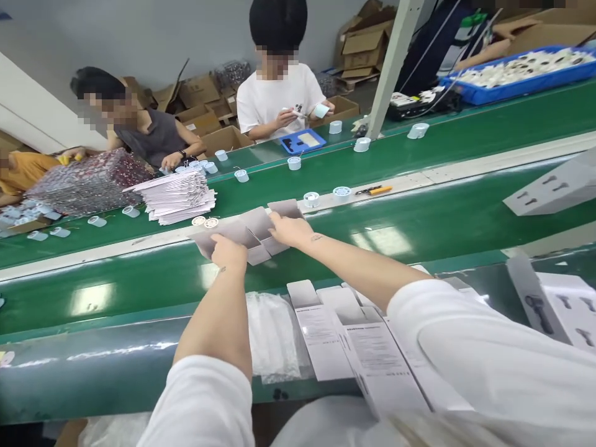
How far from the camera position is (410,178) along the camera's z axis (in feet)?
2.683

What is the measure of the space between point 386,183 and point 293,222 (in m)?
0.495

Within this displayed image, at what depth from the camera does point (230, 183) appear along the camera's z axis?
89.5 centimetres

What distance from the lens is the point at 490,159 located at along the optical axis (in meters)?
0.835

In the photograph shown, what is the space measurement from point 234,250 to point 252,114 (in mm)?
1039

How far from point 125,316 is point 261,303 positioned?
484 mm

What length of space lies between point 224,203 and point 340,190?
1.766 feet

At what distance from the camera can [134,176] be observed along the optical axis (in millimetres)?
848

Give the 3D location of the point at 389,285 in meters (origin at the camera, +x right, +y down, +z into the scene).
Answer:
(0.116, 0.111, 0.300)

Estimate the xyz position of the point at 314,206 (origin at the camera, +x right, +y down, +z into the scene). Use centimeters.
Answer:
(5.0, -8.0, 75.1)

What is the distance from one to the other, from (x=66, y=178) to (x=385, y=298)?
1.348 meters

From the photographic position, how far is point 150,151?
103.2 centimetres

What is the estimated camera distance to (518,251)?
2.101 ft

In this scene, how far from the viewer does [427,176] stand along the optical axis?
0.818 metres

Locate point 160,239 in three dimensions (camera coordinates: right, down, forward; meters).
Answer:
(-0.586, 0.089, 0.720)

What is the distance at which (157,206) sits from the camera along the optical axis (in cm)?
72.7

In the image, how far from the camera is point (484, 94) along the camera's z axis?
965mm
